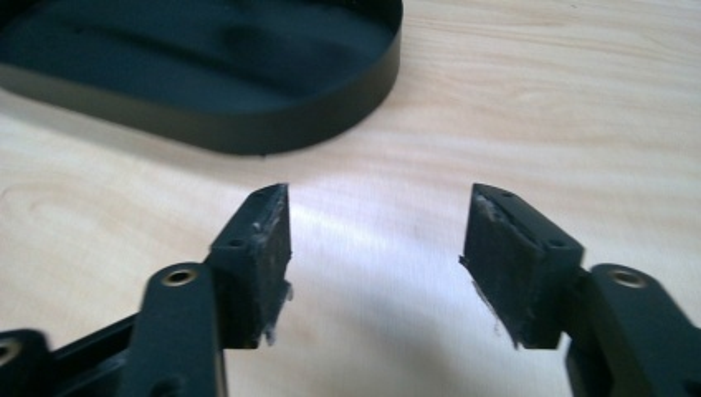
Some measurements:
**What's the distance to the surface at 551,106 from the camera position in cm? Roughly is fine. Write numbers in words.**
Nineteen centimetres

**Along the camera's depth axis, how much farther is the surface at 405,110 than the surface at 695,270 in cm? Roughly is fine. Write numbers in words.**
Six centimetres

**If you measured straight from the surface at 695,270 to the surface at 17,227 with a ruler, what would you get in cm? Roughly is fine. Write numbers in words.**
Twenty-nine centimetres

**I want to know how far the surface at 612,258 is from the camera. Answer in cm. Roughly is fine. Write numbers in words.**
Fourteen centimetres

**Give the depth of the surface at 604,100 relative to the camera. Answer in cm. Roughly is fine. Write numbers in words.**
Nineteen centimetres

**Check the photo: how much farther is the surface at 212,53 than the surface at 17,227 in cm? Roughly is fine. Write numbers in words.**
Six centimetres

